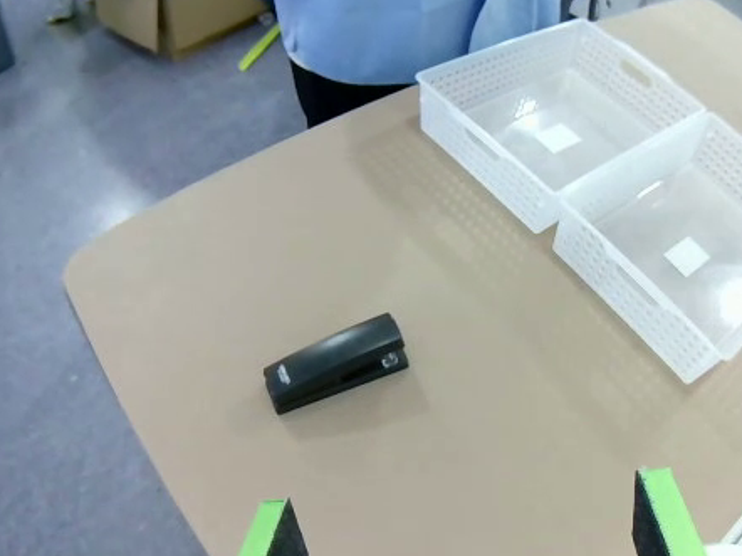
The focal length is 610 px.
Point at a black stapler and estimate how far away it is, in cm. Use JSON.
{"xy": [360, 355], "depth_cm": 48.0}
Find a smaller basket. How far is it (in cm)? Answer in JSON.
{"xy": [689, 232], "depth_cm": 64.4}
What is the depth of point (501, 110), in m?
0.711
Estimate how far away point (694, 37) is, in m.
0.893
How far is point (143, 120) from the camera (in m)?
1.960
